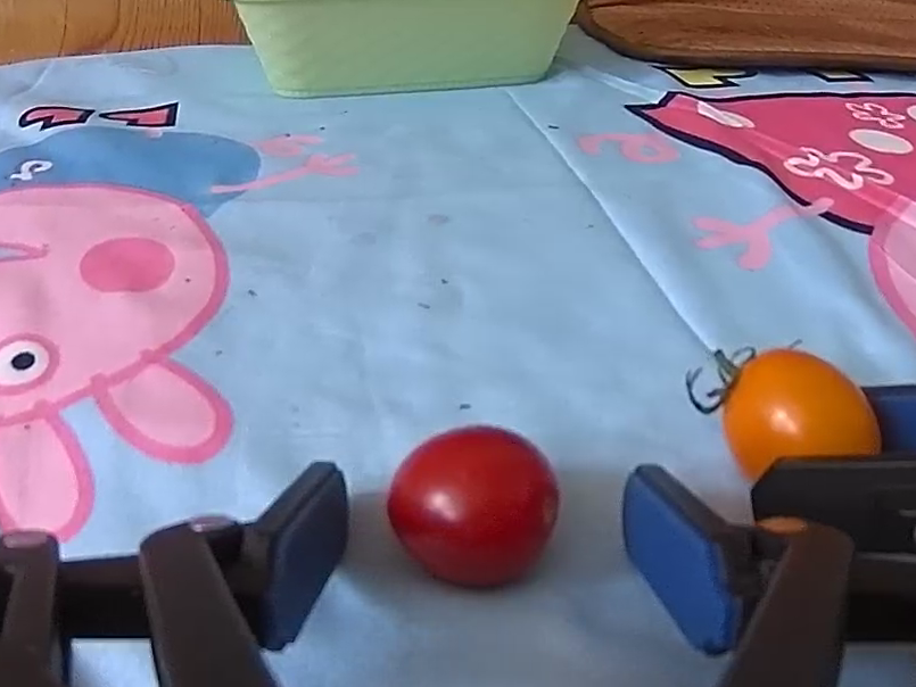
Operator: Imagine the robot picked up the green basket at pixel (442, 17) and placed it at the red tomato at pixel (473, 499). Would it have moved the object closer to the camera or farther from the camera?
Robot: closer
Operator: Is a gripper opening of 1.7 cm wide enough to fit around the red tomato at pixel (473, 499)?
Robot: no
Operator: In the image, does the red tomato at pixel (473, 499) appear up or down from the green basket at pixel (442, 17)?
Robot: down
